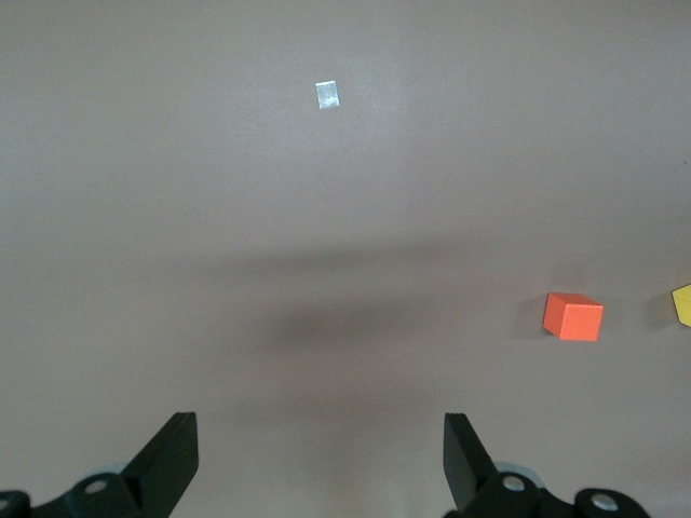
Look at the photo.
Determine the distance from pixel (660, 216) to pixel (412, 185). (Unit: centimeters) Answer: 33.5 centimeters
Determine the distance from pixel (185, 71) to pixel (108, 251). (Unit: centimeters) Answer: 24.7 centimeters
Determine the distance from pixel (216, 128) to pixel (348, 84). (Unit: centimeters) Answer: 16.9 centimeters
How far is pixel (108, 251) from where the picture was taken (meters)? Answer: Close to 0.538 meters.
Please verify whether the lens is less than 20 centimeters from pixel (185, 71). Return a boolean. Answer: false
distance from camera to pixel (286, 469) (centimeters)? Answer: The depth is 61.7 centimeters.
